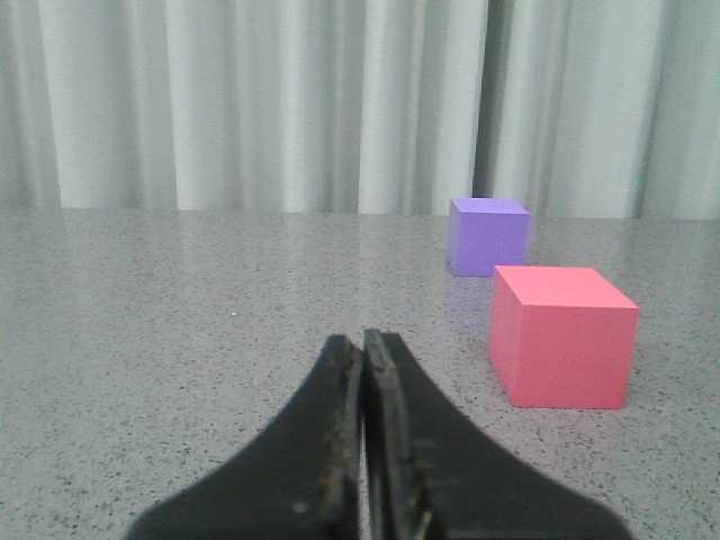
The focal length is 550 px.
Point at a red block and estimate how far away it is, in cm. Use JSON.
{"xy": [564, 325], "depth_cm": 28.4}
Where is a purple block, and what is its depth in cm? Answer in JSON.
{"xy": [488, 227], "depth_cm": 47.9}
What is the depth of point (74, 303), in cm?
41.5
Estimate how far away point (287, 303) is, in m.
0.423
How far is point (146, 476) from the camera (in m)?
0.241
